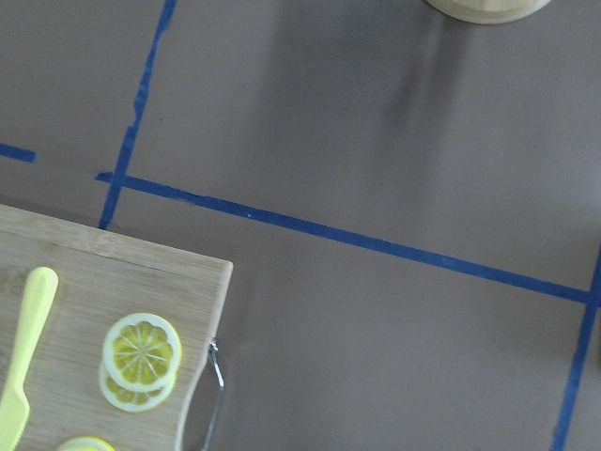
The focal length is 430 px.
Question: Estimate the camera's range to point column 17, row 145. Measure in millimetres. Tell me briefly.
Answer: Along the camera's viewing axis, point column 17, row 145 is 362 mm out.

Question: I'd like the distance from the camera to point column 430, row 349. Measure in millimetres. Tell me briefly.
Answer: Looking through the camera, point column 430, row 349 is about 351 mm away.

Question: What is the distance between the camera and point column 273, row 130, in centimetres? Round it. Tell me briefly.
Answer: The range from the camera to point column 273, row 130 is 36 cm.

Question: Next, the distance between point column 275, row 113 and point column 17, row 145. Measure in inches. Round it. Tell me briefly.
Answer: Between point column 275, row 113 and point column 17, row 145, the distance is 9 in.

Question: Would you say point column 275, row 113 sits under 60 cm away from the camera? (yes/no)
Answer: Yes.

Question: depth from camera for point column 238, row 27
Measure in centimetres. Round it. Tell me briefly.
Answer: Seen from the camera, point column 238, row 27 lies at a depth of 37 cm.

